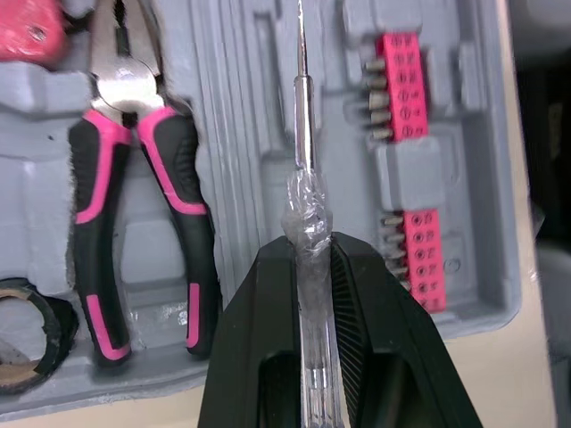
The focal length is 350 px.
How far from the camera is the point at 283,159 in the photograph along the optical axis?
0.148 m

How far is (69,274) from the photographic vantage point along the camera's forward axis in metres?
0.139

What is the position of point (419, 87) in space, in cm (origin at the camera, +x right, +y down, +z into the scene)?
(5.8, -5.3, 15.0)

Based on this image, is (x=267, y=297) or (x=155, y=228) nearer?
(x=267, y=297)

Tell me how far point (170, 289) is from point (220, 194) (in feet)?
0.152

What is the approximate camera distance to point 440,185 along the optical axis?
15.0 centimetres

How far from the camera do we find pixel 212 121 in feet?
0.467

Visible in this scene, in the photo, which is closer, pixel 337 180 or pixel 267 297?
pixel 267 297

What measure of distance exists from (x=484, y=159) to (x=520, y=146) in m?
0.029

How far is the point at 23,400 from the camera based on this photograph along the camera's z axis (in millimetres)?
138

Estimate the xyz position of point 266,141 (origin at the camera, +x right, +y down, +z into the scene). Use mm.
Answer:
(-8, -30, 147)

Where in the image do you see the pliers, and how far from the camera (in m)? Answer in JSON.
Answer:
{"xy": [167, 162], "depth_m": 0.133}

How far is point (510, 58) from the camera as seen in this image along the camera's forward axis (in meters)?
0.172

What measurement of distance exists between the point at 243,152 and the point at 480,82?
111 mm

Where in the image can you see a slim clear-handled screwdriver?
(301, 134)

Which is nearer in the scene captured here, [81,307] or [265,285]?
[265,285]

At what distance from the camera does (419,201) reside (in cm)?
14.9

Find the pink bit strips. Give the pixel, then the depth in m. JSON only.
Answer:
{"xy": [401, 89], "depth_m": 0.148}

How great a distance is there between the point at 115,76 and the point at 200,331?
0.106 m

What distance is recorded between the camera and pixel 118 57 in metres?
0.139
